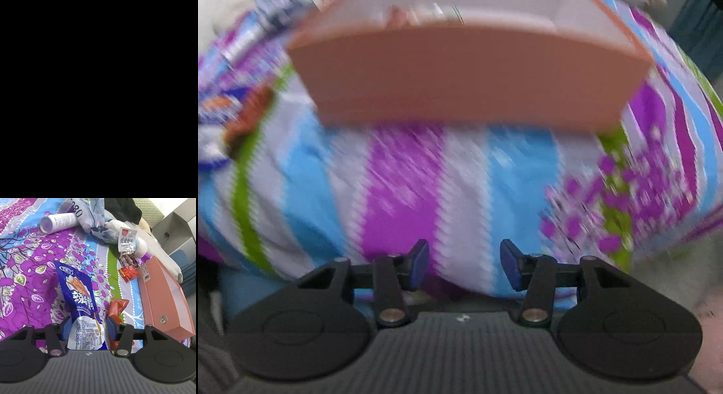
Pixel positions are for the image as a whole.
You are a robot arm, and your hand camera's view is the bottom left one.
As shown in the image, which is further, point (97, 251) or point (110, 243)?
point (110, 243)

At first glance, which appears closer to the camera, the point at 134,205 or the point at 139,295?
the point at 139,295

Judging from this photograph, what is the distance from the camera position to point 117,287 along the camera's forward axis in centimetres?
33.8

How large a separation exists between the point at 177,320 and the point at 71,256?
33.4 cm

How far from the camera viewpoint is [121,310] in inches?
10.46

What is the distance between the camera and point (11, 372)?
0.109 feet

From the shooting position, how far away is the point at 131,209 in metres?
0.675

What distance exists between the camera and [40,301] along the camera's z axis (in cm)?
17.4

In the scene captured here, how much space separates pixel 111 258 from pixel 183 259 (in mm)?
1876

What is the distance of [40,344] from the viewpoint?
0.472ft

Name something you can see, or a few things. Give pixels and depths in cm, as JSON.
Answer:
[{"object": "bedspread", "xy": [14, 282], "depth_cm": 15.4}, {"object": "pink box", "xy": [164, 297], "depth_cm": 31.5}, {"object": "orange-red packet", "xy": [117, 307], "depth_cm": 25.3}, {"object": "white can", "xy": [58, 223], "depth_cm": 24.9}, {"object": "small red foil packet", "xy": [128, 272], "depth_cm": 38.9}, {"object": "white label", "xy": [127, 247], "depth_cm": 42.2}]

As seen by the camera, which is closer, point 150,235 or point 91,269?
point 91,269

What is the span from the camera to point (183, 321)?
0.470m

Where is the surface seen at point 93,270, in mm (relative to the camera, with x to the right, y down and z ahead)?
(-11, -73, 314)

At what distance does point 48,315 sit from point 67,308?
39 millimetres

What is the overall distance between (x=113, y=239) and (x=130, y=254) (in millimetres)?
100

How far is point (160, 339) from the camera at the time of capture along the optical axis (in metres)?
0.078

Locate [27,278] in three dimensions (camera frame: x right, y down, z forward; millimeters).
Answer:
(-126, -31, 171)
